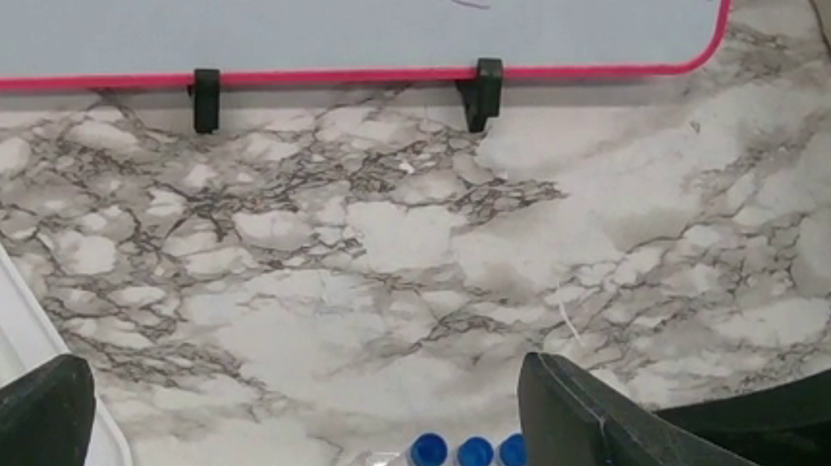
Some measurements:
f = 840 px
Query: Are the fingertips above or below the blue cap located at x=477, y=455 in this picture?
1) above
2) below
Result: 1)
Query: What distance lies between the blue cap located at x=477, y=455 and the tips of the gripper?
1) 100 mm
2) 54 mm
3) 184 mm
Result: 3)
